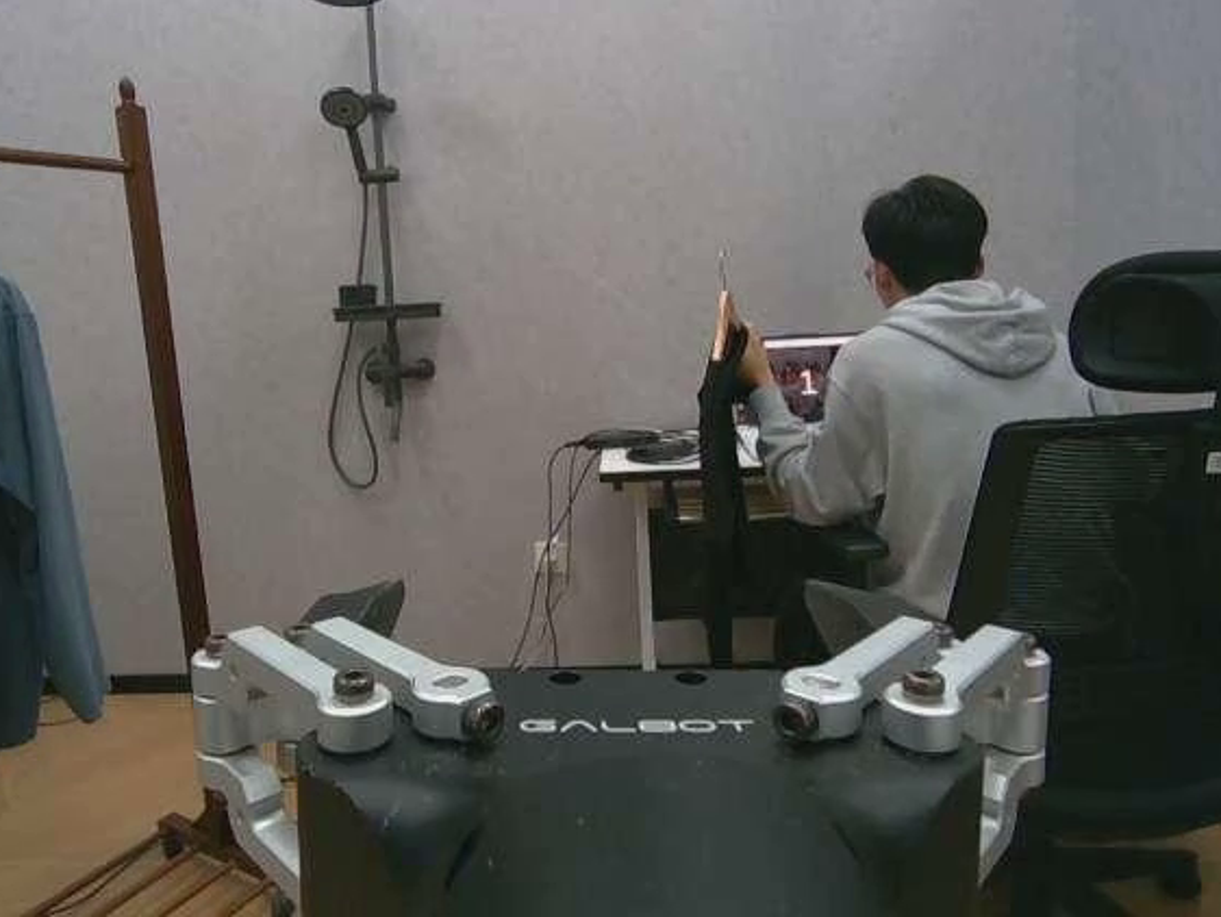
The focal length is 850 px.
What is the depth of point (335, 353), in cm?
237.4
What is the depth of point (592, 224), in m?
2.278
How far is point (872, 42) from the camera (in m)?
2.166
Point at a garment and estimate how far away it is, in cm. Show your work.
Pixel: (963, 361)
Edge pixels: (836, 519), (1022, 292)
Size in the image = sqrt((1022 - 836)**2 + (519 - 292)**2) = 293 px
Actual size ~ 44.5 cm
Distance = focal length * actual size / size in the image = 850 * 44.5 / 293 = 129.1 cm
